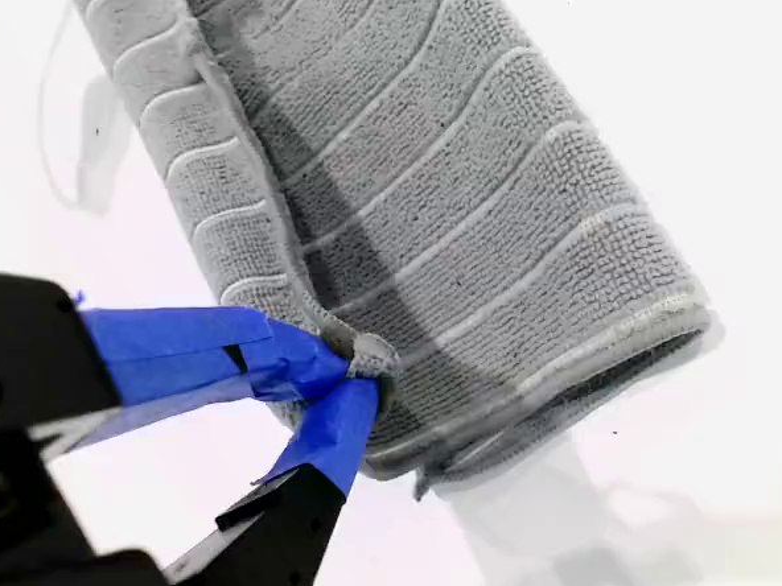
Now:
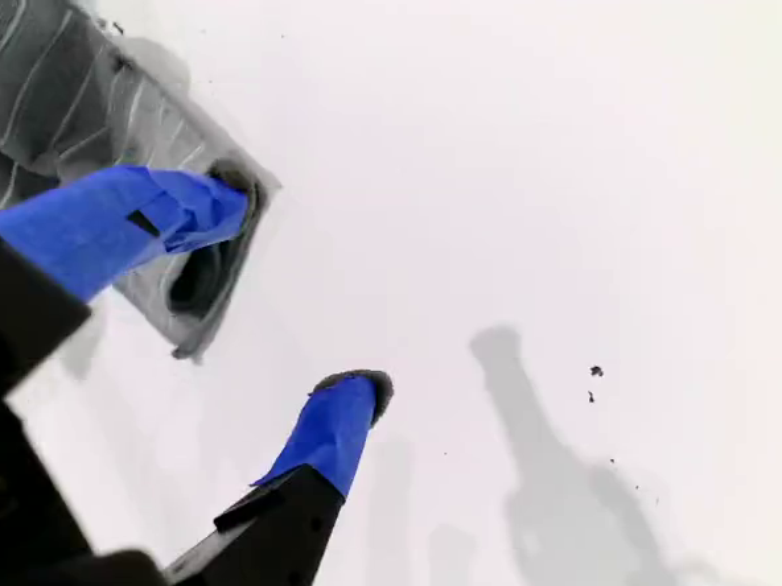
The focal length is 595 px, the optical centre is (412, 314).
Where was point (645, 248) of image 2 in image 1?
out of view
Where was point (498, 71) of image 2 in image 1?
out of view
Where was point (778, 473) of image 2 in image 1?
out of view
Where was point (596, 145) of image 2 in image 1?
out of view
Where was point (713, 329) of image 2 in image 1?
out of view
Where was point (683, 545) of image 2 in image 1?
out of view
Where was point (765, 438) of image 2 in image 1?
out of view
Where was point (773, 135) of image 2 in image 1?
out of view
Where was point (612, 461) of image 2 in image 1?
out of view
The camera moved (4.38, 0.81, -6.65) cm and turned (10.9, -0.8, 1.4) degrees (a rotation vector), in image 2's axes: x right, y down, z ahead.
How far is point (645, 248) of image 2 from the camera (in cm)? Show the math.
Same point in image 1: out of view, so can't triangulate
Depth by eye ~ 18.5 cm
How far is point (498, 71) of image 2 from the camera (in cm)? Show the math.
Same point in image 1: out of view, so can't triangulate
Depth by eye ~ 20.8 cm
